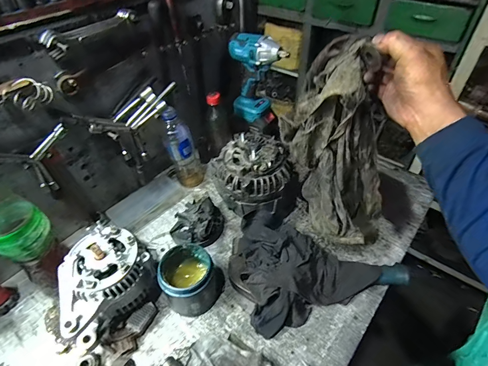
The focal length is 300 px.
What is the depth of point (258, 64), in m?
0.714
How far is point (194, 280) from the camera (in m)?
0.485
